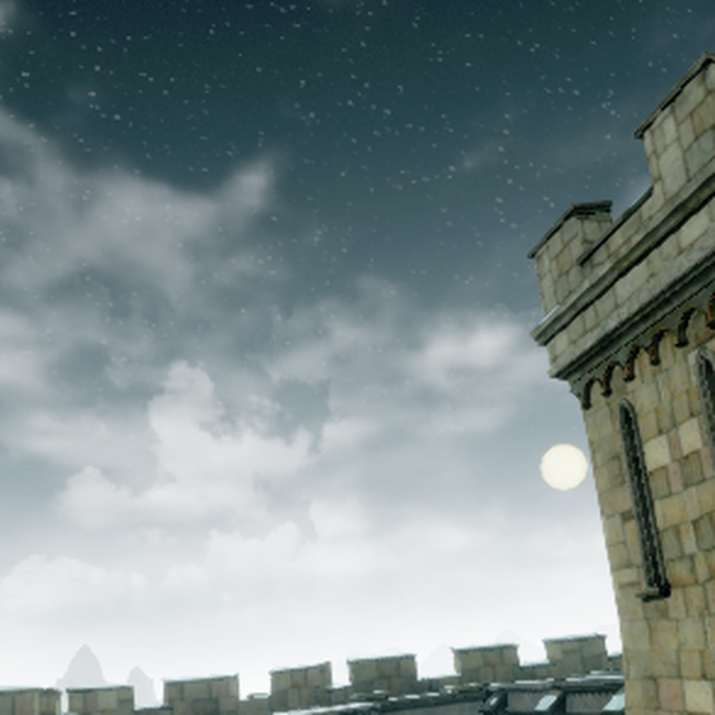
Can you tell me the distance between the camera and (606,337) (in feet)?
34.2

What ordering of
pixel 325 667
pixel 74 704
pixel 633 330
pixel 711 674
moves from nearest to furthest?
pixel 711 674
pixel 633 330
pixel 74 704
pixel 325 667

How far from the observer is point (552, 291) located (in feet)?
38.6

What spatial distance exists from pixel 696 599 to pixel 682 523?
905 millimetres

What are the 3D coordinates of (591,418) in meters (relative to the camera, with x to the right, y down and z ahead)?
(3.33, 0.94, 11.00)

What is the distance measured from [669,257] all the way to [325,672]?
20590 mm

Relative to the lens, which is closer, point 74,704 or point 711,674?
point 711,674

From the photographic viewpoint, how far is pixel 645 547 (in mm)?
9596

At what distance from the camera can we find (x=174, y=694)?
25.8 meters

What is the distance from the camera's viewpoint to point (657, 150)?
9663mm

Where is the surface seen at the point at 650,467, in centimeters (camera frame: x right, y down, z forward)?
(370, 144, 966)

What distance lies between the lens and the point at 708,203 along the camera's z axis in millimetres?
8719

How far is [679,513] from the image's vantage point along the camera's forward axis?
29.7 ft

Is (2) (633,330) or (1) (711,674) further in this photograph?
(2) (633,330)

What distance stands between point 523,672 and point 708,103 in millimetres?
22518

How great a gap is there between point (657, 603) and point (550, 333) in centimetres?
420

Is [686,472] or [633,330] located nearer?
[686,472]

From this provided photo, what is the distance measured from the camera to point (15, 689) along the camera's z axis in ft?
61.2

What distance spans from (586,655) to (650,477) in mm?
20637

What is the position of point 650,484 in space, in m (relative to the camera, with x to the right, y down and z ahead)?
(3.71, 1.65, 9.64)

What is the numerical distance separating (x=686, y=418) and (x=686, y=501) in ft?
3.21

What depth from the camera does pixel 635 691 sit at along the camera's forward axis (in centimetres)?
945

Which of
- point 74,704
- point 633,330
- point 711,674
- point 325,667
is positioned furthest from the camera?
point 325,667
